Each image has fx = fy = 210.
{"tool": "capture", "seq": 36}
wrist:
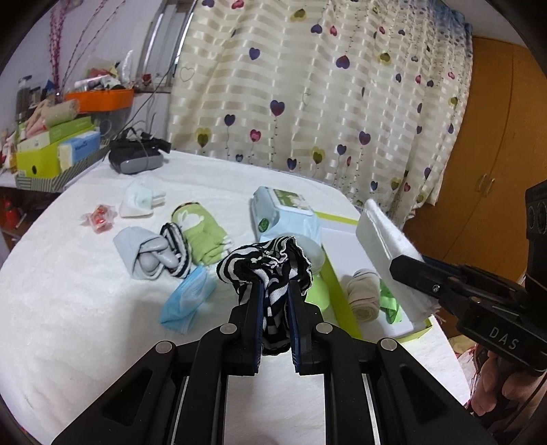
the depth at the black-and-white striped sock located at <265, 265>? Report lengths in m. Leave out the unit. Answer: 0.113
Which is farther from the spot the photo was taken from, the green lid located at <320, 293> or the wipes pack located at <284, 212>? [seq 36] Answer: wipes pack
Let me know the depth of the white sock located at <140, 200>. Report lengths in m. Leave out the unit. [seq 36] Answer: 0.285
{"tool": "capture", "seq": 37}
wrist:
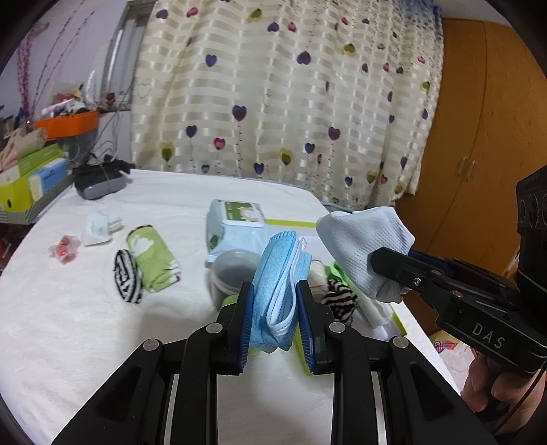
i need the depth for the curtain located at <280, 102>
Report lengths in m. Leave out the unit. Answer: 0.681
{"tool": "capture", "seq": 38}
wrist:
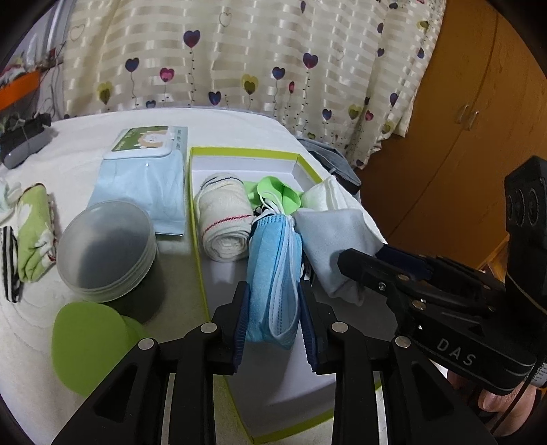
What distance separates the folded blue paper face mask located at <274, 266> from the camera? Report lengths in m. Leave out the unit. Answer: 0.124
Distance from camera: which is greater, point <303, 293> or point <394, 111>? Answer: point <394, 111>
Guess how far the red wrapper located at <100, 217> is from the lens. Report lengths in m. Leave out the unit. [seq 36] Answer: 0.235
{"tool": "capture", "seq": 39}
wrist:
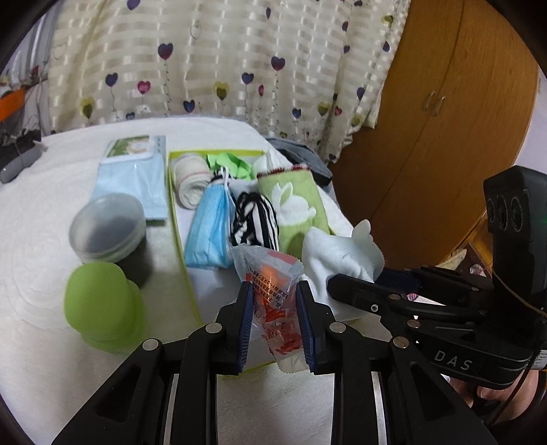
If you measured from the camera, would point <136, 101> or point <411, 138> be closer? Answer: point <136, 101>
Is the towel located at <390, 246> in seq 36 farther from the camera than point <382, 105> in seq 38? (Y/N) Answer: N.
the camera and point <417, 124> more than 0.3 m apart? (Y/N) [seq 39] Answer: Y.
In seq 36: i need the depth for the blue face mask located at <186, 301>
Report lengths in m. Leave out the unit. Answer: 0.172
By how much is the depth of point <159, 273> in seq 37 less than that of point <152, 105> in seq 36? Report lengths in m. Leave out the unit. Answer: 0.395
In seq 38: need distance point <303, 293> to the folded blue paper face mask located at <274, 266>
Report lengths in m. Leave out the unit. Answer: 0.028
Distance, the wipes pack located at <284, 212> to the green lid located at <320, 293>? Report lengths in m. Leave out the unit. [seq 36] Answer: 0.137
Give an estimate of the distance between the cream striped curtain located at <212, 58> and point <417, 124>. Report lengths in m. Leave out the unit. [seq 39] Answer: 0.818
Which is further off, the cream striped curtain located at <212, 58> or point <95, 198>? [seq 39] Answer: cream striped curtain located at <212, 58>
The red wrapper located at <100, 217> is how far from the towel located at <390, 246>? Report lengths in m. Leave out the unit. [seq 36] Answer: 0.358
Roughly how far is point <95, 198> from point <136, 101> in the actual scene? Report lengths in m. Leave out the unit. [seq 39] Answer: 0.577
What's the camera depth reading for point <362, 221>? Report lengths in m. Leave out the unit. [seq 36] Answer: 0.158
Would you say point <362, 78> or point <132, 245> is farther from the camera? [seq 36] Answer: point <362, 78>
